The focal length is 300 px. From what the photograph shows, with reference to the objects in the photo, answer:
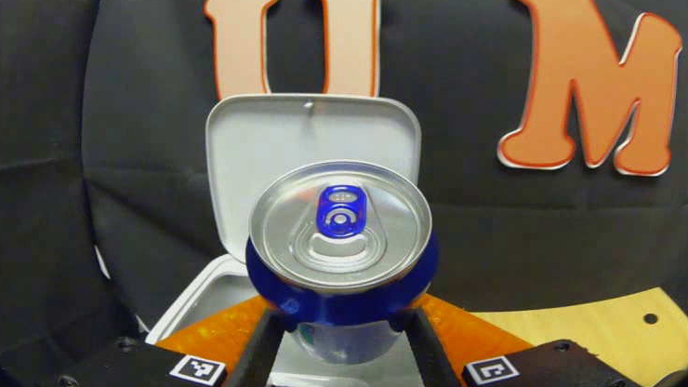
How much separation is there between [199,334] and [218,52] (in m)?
0.449

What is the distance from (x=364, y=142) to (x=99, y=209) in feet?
2.295

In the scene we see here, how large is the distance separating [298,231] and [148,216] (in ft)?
2.010

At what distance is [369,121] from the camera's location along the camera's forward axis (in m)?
0.258

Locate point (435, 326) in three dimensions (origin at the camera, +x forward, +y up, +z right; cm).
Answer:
(10.6, -6.3, 3.6)

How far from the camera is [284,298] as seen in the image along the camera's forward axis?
96 mm

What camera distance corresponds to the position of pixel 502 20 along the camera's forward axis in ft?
0.899

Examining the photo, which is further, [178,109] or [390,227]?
[178,109]

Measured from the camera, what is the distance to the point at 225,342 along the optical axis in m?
0.094

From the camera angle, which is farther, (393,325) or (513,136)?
(513,136)

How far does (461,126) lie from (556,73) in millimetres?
159

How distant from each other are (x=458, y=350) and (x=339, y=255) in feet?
0.196

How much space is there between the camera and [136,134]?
47.7cm

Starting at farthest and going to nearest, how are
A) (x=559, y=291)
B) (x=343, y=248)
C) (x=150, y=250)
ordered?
(x=150, y=250) > (x=559, y=291) > (x=343, y=248)

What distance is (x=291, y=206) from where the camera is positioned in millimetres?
108

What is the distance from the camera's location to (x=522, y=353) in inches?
2.75

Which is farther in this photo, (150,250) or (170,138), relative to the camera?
(150,250)

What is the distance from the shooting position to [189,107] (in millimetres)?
438

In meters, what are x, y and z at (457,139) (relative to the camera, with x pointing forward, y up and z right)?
(0.365, 0.078, 0.151)

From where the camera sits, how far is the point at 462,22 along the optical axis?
29.2 cm

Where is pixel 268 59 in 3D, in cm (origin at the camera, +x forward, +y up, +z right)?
(37.6, 21.7, -11.1)

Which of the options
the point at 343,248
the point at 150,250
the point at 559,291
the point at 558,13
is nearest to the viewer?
the point at 343,248

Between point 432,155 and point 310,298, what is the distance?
1.094ft
